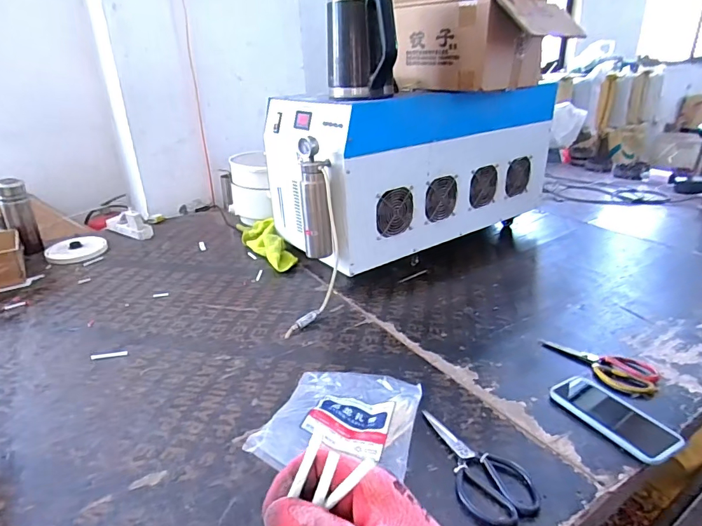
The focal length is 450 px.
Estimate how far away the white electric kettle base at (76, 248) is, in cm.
134.7
